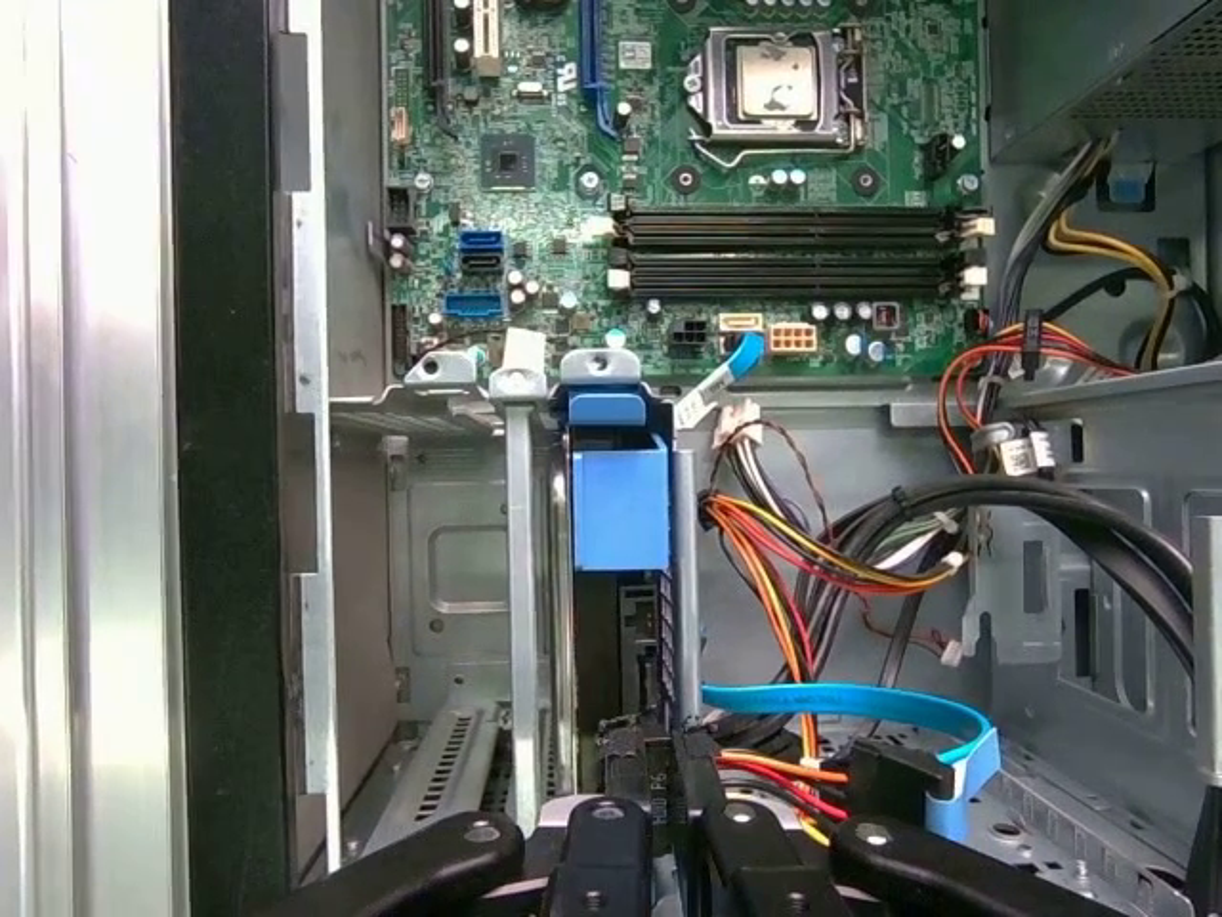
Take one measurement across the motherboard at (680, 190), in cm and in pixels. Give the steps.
Actual span: about 24.6 cm
Endpoints: (388, 190), (980, 190)
Apparent span = 980 - 388 = 592 px
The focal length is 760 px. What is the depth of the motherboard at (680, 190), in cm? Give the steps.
Depth = focal length * actual span / apparent span = 760 * 24.6 / 592 = 31.6 cm
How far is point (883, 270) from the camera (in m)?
0.309
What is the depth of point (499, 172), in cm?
30.6
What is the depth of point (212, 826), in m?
0.144
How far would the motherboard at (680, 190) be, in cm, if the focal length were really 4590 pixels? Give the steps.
Depth = focal length * actual span / apparent span = 4590 * 24.6 / 592 = 190.7 cm
